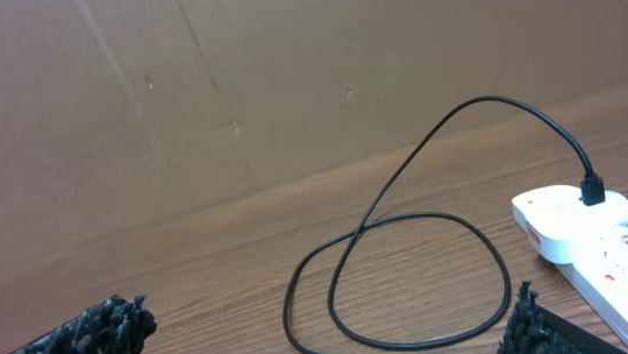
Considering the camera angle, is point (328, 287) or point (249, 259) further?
point (249, 259)

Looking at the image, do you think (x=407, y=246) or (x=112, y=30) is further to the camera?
(x=112, y=30)

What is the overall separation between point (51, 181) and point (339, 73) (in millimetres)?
536

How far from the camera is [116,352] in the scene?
0.085 metres

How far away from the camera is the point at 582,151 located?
26.1 centimetres

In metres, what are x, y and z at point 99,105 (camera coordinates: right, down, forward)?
(-0.344, -0.115, 0.615)

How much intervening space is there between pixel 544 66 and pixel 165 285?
0.615m

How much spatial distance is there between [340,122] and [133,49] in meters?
0.332

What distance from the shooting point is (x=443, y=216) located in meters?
0.417

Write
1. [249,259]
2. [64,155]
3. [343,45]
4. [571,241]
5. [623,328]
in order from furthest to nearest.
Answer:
[64,155] → [343,45] → [249,259] → [571,241] → [623,328]

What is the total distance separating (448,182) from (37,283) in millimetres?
669

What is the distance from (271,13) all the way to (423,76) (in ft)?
0.794

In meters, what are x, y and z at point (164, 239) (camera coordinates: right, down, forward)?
(-0.241, 0.101, 0.618)

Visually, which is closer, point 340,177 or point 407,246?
point 407,246

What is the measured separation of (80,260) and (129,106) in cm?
28.1

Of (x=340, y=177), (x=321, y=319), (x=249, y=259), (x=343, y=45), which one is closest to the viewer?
(x=321, y=319)

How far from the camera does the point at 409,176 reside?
1.707 feet

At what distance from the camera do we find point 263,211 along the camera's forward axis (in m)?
0.581

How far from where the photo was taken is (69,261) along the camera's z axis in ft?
2.202

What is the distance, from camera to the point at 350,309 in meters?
0.345

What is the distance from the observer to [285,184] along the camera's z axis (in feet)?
2.109

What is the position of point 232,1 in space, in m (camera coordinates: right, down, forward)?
(-0.116, -0.248, 0.540)

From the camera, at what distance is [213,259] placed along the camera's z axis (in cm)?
50.9
